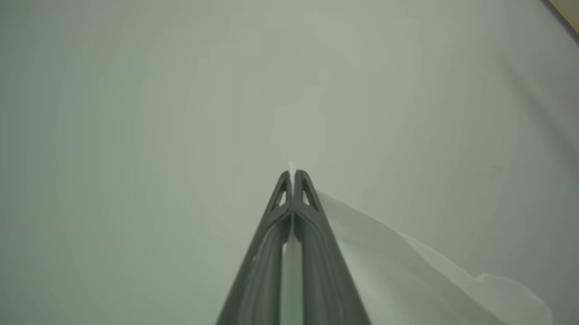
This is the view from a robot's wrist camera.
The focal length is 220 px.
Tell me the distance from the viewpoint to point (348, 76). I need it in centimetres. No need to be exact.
50

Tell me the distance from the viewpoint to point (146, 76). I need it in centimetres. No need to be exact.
40

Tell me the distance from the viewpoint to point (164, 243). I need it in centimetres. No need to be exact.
35

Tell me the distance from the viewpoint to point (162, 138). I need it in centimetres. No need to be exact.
39

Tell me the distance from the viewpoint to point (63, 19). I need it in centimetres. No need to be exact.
37

